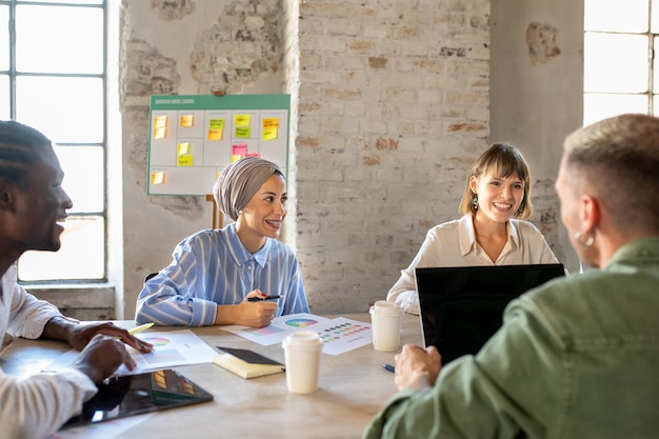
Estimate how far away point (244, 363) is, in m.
1.622
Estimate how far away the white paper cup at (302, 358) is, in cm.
144.6
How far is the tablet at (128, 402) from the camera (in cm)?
138.8
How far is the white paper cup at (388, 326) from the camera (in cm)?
186.2
